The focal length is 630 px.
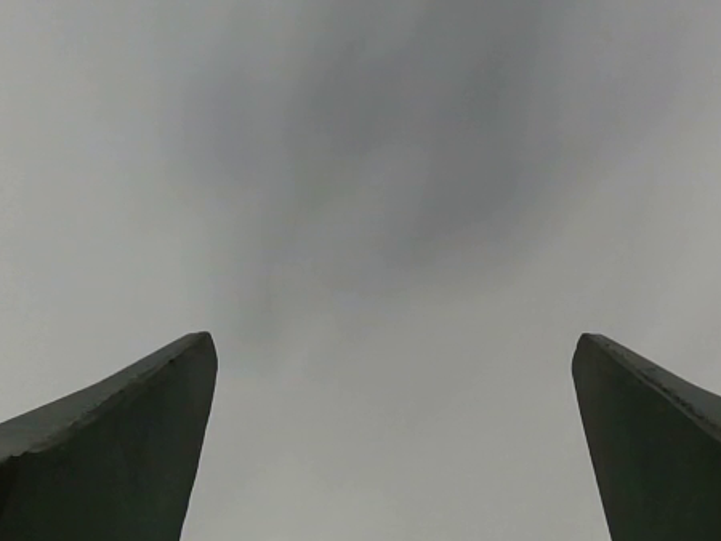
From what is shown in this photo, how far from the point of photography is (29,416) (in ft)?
0.307

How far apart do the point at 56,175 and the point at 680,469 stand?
0.644ft

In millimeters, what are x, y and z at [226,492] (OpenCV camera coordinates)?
(-51, 86, 239)

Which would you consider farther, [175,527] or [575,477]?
[575,477]

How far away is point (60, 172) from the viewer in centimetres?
21.0

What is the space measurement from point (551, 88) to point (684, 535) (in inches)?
6.00

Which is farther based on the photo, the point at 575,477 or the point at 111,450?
the point at 575,477

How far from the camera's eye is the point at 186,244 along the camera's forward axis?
8.50 inches

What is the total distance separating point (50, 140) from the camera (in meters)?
0.207

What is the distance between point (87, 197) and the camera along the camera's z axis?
21.1 cm

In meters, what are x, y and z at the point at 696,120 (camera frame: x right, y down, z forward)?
(0.112, -0.050, 0.211)

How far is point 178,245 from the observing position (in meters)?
0.216

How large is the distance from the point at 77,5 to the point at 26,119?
38mm

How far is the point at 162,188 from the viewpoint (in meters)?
0.211

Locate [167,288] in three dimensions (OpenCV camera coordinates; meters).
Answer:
(-0.065, 0.007, 0.219)

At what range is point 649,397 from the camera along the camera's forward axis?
104 millimetres

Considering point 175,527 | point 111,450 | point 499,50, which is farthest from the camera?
point 499,50

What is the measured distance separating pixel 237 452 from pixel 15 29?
15.5 centimetres

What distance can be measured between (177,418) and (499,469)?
155mm

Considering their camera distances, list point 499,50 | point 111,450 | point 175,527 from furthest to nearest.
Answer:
point 499,50 → point 175,527 → point 111,450

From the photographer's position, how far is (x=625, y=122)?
210 millimetres

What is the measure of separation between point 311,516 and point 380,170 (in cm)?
13.5

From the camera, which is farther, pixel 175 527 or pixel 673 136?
pixel 673 136
